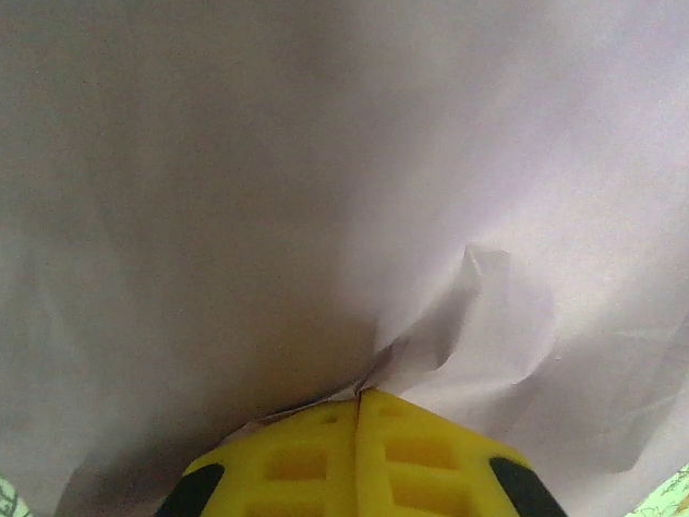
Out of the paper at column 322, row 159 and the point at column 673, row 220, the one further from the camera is the point at column 673, row 220.
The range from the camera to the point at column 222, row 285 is 66 mm.
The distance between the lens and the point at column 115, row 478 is 73 mm.
